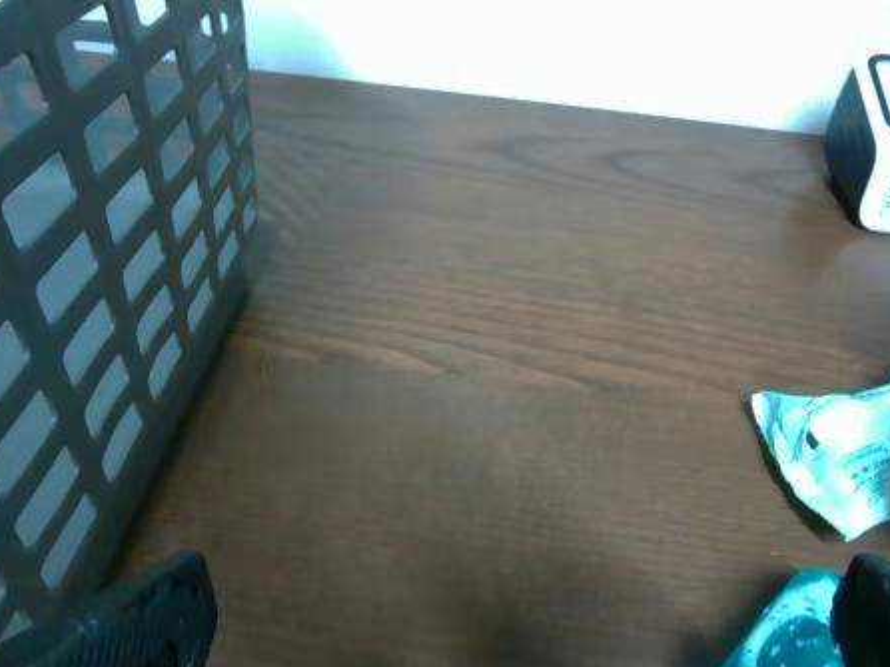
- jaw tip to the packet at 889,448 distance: 10 inches
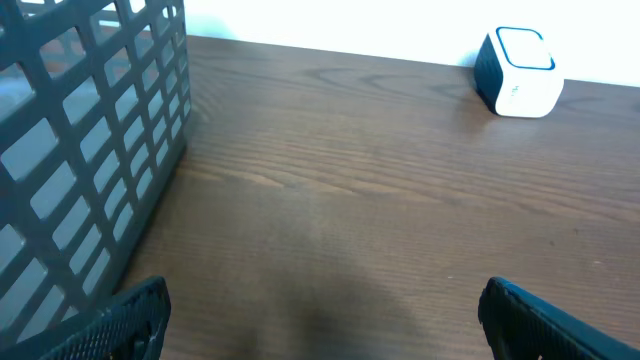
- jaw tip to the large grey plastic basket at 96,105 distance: 6 inches
